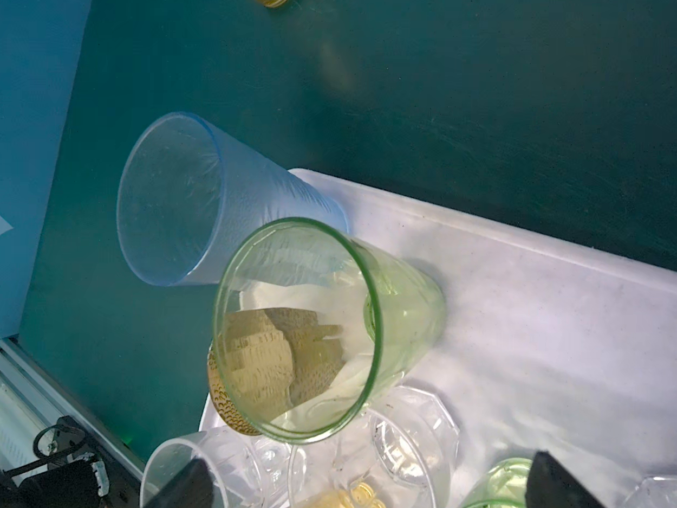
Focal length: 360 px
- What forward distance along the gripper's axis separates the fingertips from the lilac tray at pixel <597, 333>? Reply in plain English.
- Along the gripper's pointing direction, the lilac tray at pixel <597, 333> lies ahead of the fingertips by 0.113 m.
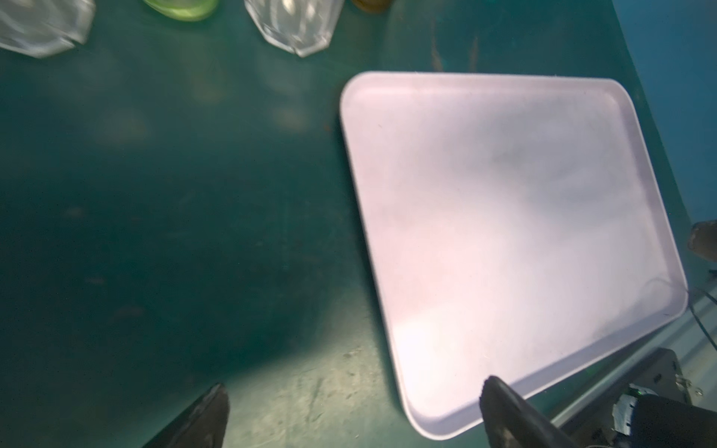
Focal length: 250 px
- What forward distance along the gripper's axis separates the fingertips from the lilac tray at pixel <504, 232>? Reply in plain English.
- Along the gripper's pointing direction, the lilac tray at pixel <504, 232> lies ahead of the fingertips by 0.155 m.
